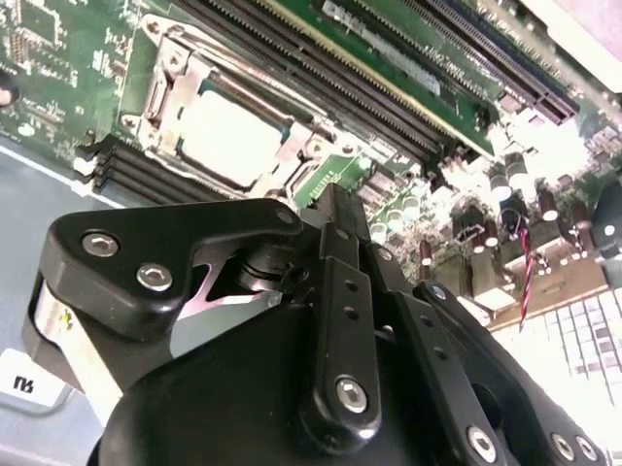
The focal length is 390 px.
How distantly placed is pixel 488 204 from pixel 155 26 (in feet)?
0.547

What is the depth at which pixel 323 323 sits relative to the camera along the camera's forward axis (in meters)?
0.075

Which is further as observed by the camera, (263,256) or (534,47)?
(263,256)

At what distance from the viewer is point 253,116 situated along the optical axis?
0.165 metres

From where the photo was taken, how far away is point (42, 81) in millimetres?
184

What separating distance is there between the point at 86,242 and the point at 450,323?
91mm

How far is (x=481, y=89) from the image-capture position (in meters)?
0.145

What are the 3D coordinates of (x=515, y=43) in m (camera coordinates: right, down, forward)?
(0.069, -0.063, 0.128)

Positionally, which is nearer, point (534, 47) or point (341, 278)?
point (534, 47)

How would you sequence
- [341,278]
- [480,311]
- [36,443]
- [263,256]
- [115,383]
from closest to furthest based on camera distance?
[115,383] < [341,278] < [263,256] < [36,443] < [480,311]

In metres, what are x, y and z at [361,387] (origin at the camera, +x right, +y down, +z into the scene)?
(0.009, 0.026, 0.064)

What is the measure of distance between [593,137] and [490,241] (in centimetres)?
6.1

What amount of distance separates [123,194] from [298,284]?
17.3cm

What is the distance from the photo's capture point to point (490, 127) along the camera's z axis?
13.7cm

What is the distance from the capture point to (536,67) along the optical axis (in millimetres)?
130

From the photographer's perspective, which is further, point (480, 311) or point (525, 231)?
point (480, 311)

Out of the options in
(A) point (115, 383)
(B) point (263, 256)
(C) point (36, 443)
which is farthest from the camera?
(C) point (36, 443)

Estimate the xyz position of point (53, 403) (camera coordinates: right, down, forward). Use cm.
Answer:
(-11.7, 7.9, 17.4)

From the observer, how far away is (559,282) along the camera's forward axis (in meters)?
0.180

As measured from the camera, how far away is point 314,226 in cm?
12.2

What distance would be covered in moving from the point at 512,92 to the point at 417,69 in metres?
0.041

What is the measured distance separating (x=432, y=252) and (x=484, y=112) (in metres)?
0.092

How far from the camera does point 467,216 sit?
0.626ft
